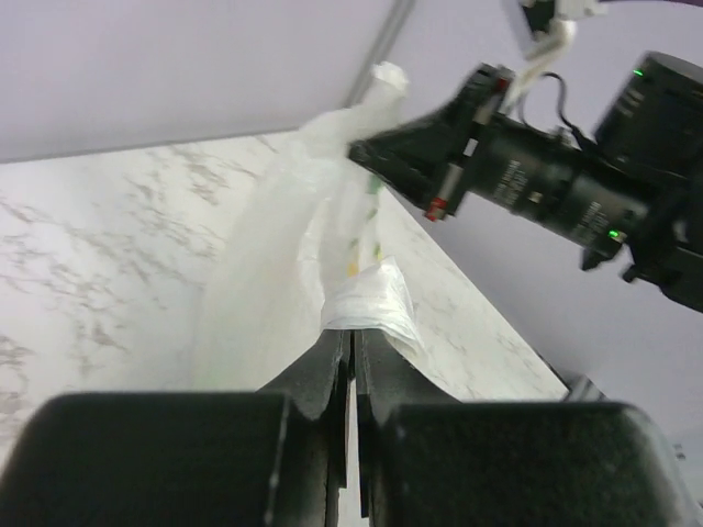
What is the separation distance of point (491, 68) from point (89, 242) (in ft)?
1.603

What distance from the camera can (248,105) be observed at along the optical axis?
0.763m

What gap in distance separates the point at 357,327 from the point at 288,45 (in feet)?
2.328

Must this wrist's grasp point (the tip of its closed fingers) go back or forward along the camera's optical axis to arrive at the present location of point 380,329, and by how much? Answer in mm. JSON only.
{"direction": "back", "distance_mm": 24}

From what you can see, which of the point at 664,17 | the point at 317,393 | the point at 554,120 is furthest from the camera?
the point at 554,120

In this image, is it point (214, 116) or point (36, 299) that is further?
point (214, 116)

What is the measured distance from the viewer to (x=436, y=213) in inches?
12.39

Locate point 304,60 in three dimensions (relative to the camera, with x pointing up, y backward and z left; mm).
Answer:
(365, -764, 95)

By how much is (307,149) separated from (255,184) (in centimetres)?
39.4

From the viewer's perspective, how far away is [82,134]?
23.42 inches

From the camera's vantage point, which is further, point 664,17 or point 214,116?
point 214,116

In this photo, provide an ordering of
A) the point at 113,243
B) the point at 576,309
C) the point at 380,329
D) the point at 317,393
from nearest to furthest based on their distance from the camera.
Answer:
the point at 317,393 → the point at 380,329 → the point at 113,243 → the point at 576,309

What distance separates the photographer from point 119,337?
467mm

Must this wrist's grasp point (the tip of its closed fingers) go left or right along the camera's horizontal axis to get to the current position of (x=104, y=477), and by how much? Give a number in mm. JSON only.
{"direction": "left", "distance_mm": 16}

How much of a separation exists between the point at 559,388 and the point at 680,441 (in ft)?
0.715

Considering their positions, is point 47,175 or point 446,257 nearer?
point 47,175

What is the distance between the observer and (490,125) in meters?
0.273

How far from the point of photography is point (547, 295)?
0.800m

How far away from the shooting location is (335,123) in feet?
1.111

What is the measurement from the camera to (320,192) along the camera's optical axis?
0.335 m

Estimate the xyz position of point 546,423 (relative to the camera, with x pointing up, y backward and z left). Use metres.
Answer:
(-0.012, -0.033, -0.015)

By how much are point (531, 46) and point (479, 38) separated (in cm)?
57.1

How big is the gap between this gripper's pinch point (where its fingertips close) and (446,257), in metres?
0.707

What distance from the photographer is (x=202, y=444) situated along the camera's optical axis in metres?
0.032

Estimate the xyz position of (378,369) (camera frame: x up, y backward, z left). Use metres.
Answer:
(-0.023, -0.095, -0.005)

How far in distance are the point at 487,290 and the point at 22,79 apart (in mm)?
801

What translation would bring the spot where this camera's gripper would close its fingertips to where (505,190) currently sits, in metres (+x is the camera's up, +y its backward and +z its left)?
(0.069, -0.141, -0.102)
